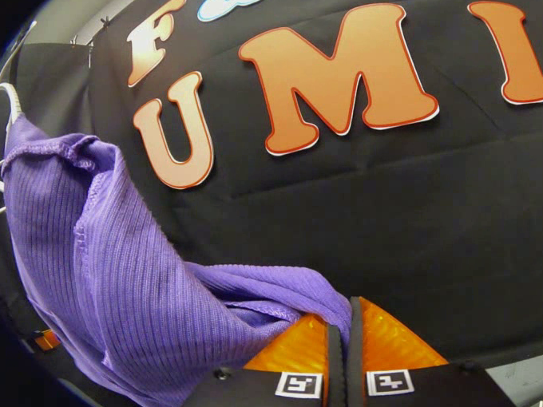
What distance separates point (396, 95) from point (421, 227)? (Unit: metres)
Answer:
around 0.314 metres
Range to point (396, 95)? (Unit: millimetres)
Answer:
around 399 millimetres
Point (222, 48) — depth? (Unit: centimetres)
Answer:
around 51.3 centimetres
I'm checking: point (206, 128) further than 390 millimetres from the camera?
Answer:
yes
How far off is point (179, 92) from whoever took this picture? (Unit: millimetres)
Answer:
around 582 millimetres
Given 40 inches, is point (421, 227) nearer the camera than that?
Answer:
yes
